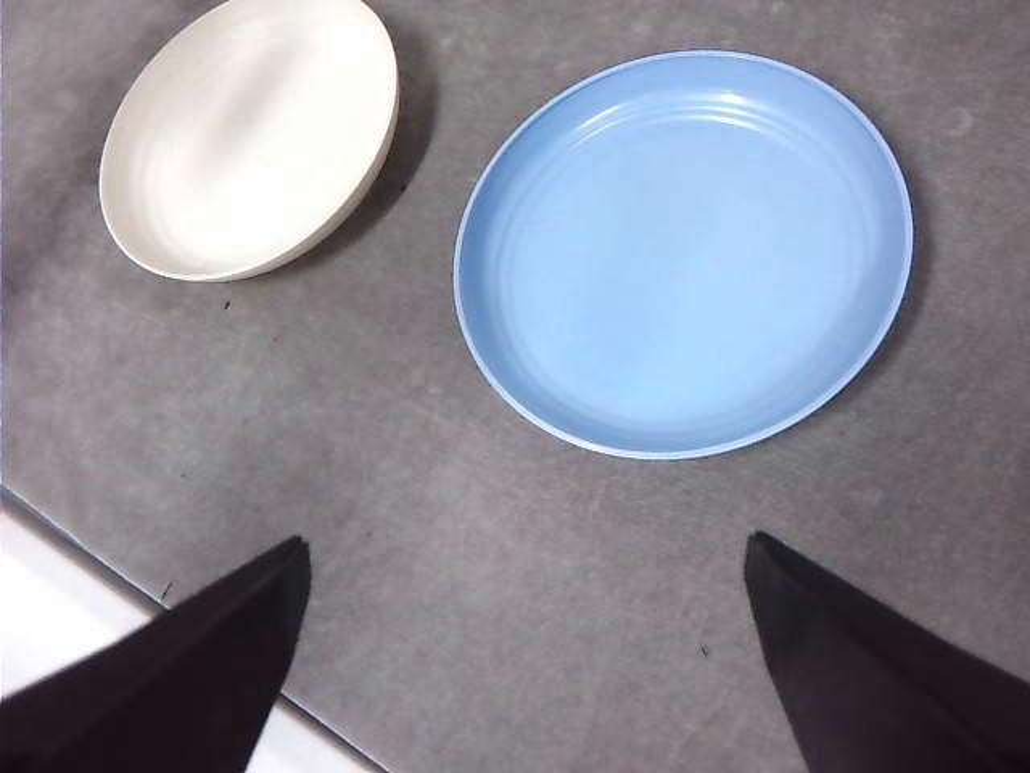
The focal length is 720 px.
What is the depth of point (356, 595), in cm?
34.0
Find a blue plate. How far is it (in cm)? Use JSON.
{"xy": [684, 250], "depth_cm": 34.5}
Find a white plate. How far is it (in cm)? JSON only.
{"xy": [251, 132], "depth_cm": 45.0}
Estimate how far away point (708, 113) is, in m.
0.359
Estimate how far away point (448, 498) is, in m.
0.342
